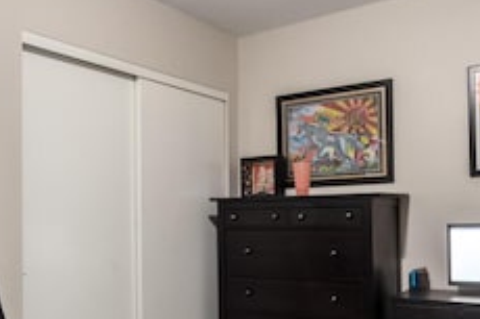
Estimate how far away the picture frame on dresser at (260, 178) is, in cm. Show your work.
Endpoints: (240, 176), (286, 176)
True span: about 30.8 cm
Apparent span = 286 - 240 = 46 px
Focal length: about 610 px
Distance from the camera = focal length * true span / apparent span = 610 * 30.8 / 46 = 408.4 cm
